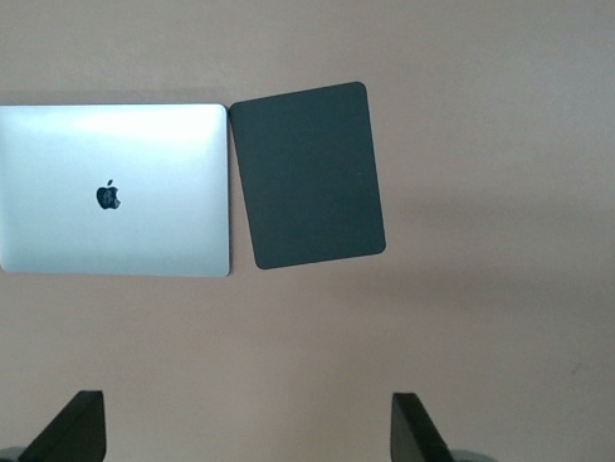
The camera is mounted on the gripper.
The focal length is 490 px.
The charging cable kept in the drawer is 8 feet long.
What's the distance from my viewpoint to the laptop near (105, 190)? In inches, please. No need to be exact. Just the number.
23

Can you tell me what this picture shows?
A silver laptop with an apple logo lies next to a dark rectangular mat on a plain beige surface, with two dark gripper fingers at the bottom edge.

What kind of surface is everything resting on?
A plain beige surface

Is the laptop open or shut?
The laptop is shut.

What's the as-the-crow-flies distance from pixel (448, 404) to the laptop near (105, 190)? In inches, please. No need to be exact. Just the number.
20

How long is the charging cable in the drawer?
8 feet

